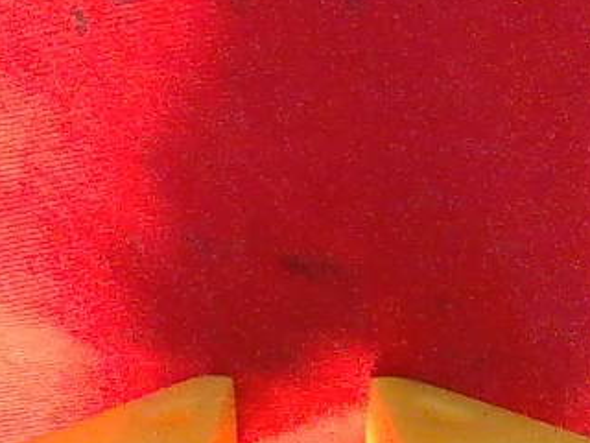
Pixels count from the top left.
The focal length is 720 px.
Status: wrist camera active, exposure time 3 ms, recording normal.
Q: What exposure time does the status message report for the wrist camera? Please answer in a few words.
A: 3 ms
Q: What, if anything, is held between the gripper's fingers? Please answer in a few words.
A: Nothing is held
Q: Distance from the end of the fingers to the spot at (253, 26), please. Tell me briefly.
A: I'd put it at 5.1cm.
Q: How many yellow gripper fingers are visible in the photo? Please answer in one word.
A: Two
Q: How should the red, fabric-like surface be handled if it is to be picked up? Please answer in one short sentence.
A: Pinch a small fold gently and lift it slowly to avoid snagging the material.
